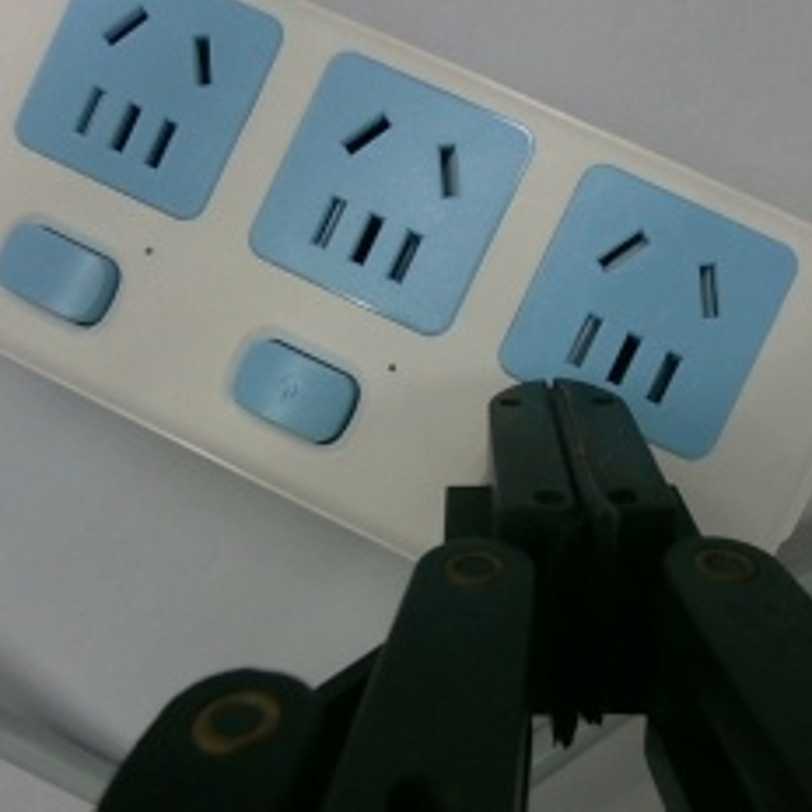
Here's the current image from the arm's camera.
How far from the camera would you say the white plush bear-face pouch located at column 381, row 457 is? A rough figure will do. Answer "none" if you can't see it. none
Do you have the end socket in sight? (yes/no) yes
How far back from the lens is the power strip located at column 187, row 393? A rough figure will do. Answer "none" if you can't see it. about 5 in
